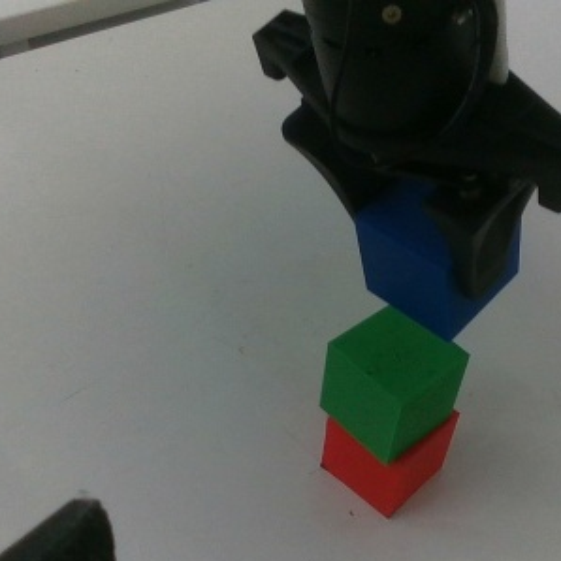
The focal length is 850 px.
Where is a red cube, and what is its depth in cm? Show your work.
Position in the image: (383, 482)
Endpoints: (326, 469), (443, 462)
Size in pixels = √((443 − 326)² + (469 − 462)²) = 117 px
Real size ≈ 6.4 cm
Depth = focal length × real size / size in pixels = 850 × 6.4 / 117 = 46.5 cm
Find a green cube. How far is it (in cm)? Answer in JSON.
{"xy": [396, 368], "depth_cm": 39.3}
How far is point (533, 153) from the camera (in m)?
0.260
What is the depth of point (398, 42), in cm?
24.3
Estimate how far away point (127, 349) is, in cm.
51.5
